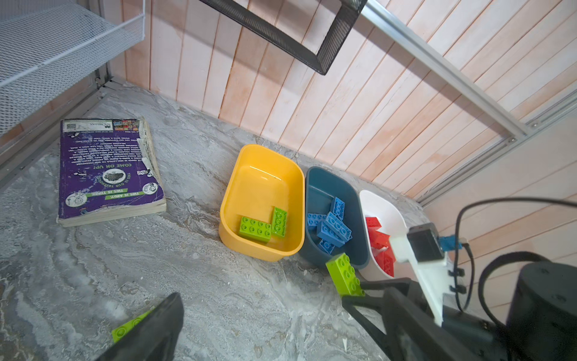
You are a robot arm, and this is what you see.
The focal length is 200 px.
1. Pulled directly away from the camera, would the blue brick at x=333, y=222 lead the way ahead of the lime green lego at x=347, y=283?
yes
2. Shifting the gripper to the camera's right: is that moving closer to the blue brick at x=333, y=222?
yes
